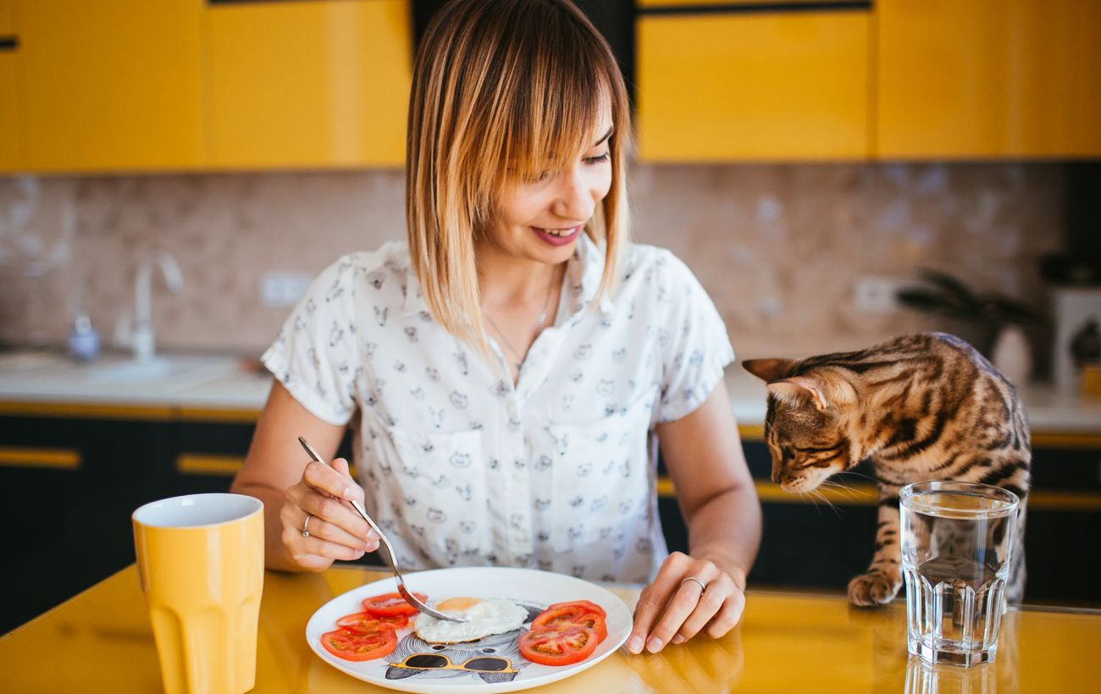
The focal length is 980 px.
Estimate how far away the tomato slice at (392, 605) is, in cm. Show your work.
Edges: (363, 610), (414, 607)
Physical span ≈ 4.6 cm
Span in pixels = √((414 - 363)² + (610 - 607)²) = 51 px
Distance from the camera = focal length · physical span / span in pixels = 980 · 4.6 / 51 = 88.4 cm
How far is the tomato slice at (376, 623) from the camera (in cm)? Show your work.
Edges: (337, 620), (407, 627)
Physical span ≈ 6.2 cm
Span in pixels = √((407 - 337)² + (627 - 620)²) = 70 px
Distance from the camera = focal length · physical span / span in pixels = 980 · 6.2 / 70 = 86.8 cm
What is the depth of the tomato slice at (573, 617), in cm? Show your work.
Edges: (532, 620), (607, 632)
Physical span ≈ 6.7 cm
Span in pixels = √((607 - 532)² + (632 - 620)²) = 76 px
Distance from the camera = focal length · physical span / span in pixels = 980 · 6.7 / 76 = 86.4 cm
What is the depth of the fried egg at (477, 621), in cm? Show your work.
Edges: (416, 634), (524, 608)
Physical span ≈ 9.8 cm
Span in pixels = √((524 - 416)² + (634 - 608)²) = 111 px
Distance from the camera = focal length · physical span / span in pixels = 980 · 9.8 / 111 = 86.5 cm
